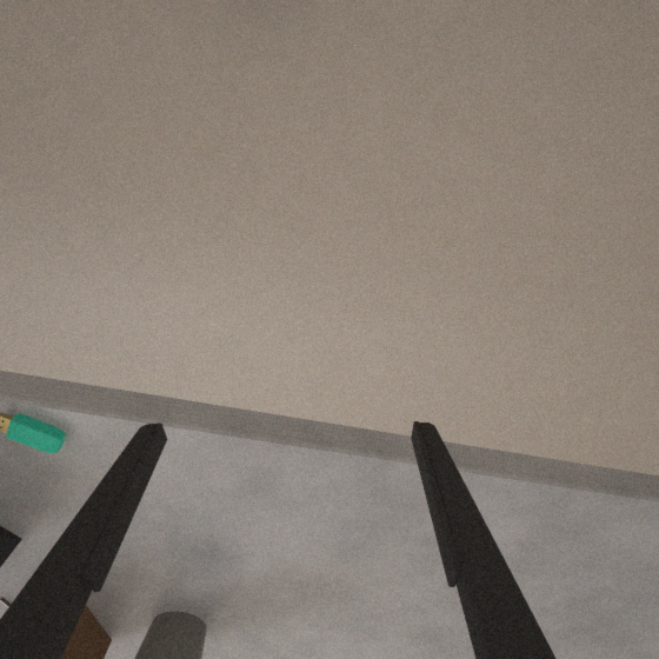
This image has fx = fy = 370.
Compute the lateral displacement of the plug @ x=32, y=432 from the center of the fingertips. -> The lateral offset of the plug @ x=32, y=432 from the gripper fingertips is 18.8 centimetres left.
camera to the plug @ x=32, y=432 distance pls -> Relative to the camera, the plug @ x=32, y=432 sits at a depth of 25.1 centimetres.
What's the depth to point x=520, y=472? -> From where the picture was taken, point x=520, y=472 is about 28.7 centimetres away.
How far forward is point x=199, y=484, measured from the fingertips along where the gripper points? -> Depth-wise, along the approach, point x=199, y=484 lies in front of the fingers by 10.8 centimetres.
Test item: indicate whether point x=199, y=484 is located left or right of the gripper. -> For alignment with point x=199, y=484, the direction of travel is left.
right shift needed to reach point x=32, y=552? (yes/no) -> No
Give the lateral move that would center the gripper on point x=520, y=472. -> Measured sideways from the fingers, the position of point x=520, y=472 is 16.0 centimetres right.
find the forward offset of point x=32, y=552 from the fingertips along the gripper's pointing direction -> Along the tool axis, point x=32, y=552 sits beyond the tool tip by 10.2 centimetres.
